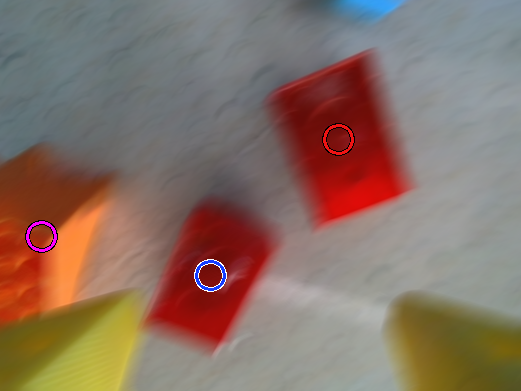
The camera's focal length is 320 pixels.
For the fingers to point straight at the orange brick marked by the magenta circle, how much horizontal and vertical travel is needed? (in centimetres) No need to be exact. Left: 7 cm; up: 2 cm
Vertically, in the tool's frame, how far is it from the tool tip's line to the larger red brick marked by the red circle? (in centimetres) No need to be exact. Up: 4 cm
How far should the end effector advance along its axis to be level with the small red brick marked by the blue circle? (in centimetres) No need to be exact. 2 cm
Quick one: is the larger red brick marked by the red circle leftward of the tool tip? Nope
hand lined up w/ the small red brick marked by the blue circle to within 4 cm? Yep
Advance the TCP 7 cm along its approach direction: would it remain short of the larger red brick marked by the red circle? Nope
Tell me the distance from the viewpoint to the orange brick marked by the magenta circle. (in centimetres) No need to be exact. 9 cm
